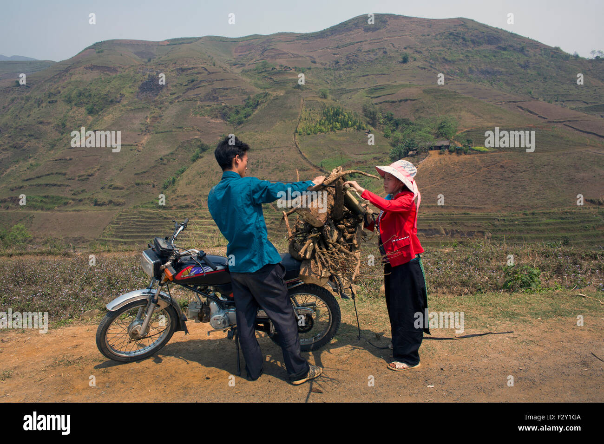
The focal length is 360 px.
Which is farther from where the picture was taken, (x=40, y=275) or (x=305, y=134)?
(x=305, y=134)

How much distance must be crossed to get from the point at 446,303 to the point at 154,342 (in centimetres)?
361

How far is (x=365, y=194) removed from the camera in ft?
10.2

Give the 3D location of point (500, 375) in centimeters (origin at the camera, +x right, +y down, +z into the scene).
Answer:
(171, 133, 311)

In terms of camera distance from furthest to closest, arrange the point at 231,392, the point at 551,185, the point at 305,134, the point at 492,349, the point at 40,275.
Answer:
the point at 305,134 → the point at 551,185 → the point at 40,275 → the point at 492,349 → the point at 231,392

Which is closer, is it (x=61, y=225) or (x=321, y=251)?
(x=321, y=251)

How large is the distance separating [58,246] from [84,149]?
73.3 meters

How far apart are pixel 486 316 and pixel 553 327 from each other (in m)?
0.67

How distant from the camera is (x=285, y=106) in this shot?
71.8 metres

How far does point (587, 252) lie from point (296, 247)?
19.9 feet

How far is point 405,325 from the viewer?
3.38 metres

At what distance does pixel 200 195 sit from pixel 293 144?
1704 centimetres

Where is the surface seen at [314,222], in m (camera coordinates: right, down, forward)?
(0.11, 0.01, 3.24)

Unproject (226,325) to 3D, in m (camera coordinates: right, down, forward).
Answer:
(-0.71, 0.98, 3.41)

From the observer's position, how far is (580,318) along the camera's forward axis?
4129 mm

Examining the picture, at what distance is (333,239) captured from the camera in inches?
132

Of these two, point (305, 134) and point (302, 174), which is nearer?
point (302, 174)

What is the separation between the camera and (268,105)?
243ft

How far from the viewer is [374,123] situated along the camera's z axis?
66.8 m

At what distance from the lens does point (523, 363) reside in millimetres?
3297

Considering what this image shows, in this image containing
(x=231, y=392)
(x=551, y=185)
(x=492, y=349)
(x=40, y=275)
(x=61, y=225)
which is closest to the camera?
(x=231, y=392)

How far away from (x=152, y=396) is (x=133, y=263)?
4.08 meters

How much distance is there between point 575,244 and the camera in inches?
1017
